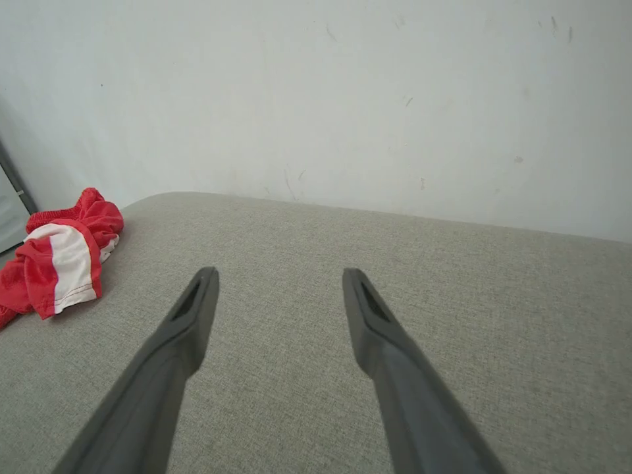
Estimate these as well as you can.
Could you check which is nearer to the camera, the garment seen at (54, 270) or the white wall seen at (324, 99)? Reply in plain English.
Looks like the garment.

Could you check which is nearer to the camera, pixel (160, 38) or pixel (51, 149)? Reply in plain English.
Looks like pixel (160, 38).

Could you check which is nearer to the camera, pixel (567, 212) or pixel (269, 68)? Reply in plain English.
Looks like pixel (567, 212).

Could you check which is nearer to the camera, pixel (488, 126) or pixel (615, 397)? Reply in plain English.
Looks like pixel (615, 397).

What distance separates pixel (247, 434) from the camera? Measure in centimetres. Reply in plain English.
I'd say 19.9 centimetres.

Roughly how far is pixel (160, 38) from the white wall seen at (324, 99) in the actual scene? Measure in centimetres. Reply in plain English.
That's roughly 38.0 centimetres.

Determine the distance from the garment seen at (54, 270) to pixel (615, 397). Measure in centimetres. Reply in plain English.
approx 48.0 centimetres

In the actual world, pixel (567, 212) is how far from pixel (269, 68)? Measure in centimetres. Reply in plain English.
Straight line: 50.5 centimetres.

